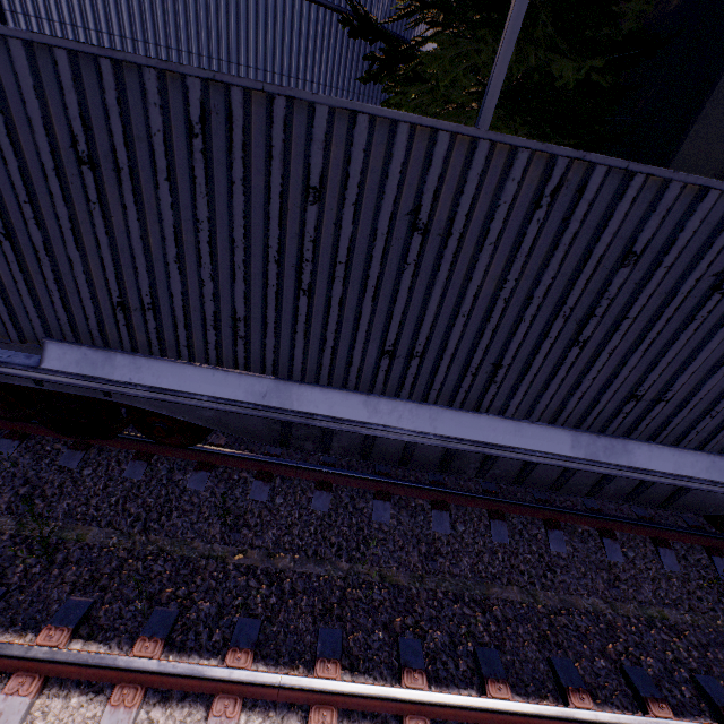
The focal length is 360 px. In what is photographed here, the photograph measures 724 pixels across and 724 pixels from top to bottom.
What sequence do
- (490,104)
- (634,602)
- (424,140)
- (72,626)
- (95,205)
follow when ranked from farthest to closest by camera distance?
1. (490,104)
2. (634,602)
3. (72,626)
4. (95,205)
5. (424,140)

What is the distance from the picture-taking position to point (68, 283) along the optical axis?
10.7 ft

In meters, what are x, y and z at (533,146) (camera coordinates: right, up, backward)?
(1.16, 1.46, -2.46)

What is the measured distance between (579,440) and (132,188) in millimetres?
4713

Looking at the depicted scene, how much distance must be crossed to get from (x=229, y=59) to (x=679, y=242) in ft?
28.2

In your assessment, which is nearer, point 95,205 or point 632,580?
point 95,205

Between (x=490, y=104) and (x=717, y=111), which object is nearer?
(x=490, y=104)

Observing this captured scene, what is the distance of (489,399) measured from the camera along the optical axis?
3.71m

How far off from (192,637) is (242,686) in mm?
663

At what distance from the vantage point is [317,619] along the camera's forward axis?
11.7 ft

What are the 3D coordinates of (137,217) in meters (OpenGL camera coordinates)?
(-1.78, 1.14, -2.87)

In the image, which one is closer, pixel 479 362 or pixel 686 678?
pixel 479 362

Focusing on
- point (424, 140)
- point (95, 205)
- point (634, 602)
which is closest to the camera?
point (424, 140)

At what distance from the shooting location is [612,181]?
2.58 meters

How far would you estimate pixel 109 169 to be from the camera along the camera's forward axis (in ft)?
8.89

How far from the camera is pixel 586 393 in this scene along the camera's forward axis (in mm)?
3637

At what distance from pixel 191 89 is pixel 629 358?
13.5 ft

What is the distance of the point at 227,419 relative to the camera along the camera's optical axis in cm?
396

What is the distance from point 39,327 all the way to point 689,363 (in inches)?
243

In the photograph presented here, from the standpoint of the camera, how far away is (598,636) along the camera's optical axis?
392 cm

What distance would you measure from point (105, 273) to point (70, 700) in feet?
11.2

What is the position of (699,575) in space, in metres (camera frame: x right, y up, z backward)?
(4.39, -2.78, -4.71)

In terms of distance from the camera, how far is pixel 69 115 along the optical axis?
8.21 ft
